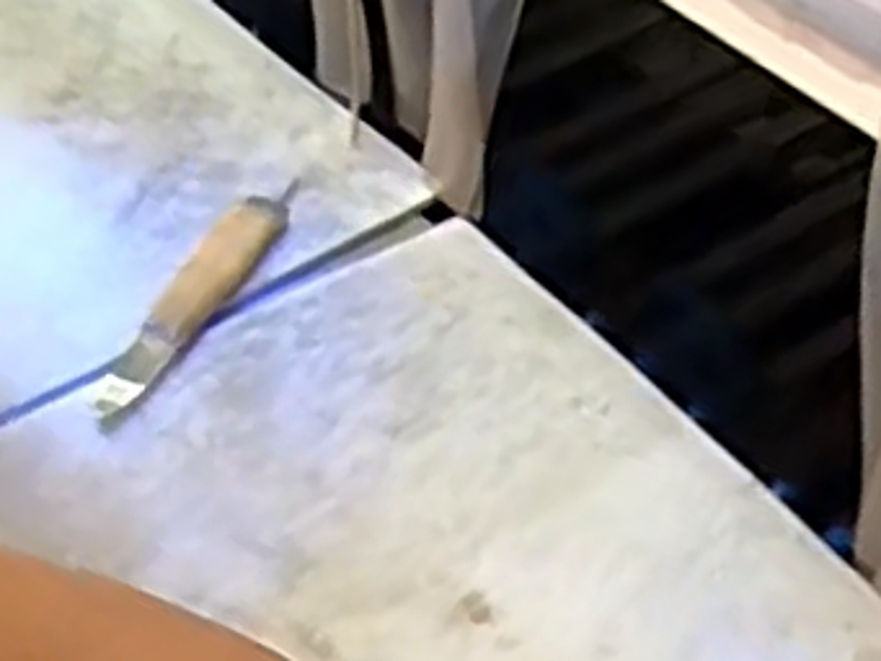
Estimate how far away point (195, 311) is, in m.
0.791
